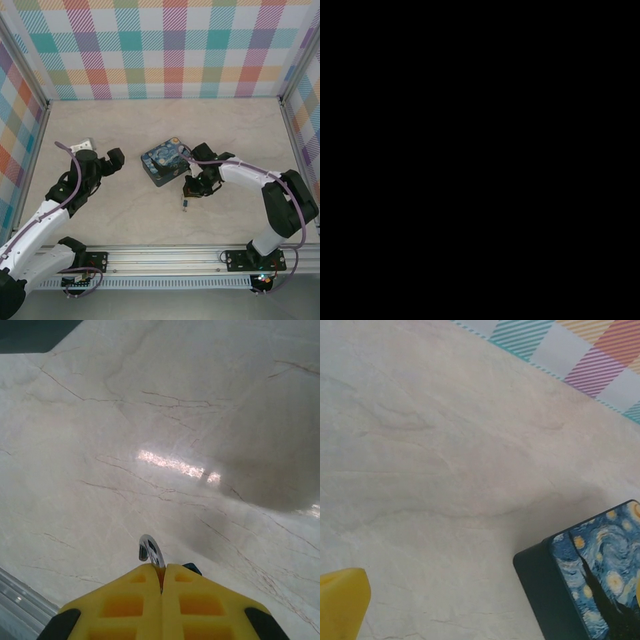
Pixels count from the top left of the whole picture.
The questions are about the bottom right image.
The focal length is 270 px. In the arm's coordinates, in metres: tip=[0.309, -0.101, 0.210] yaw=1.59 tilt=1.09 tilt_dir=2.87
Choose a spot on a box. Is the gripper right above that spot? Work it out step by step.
Box: at (607, 575)
Spot straight below the gripper: (399, 622)
Error right in the picture ≈ 0.182 m
Error up in the picture ≈ 0.042 m
Picture right, in the arm's axes = (cos(yaw), sin(yaw)) = (cos(1.59), sin(1.59)) = (-0.019, 1.000)
Picture up, in the arm's axes = (-sin(yaw), cos(yaw)) = (-1.000, -0.019)
Move = error right · picture right + error up · picture up = 0.182 · (-0.019, 1.000) + 0.042 · (-1.000, -0.019) = (-0.045, 0.181) m
Goal = tip + move = (0.309, -0.101) + (-0.045, 0.181) = (0.264, 0.080) m
Distance to move = √((-0.045)² + 0.181²) = 0.187 m
Lined up (within 0.02 m)? 0.187 ≥ 0.02, so no
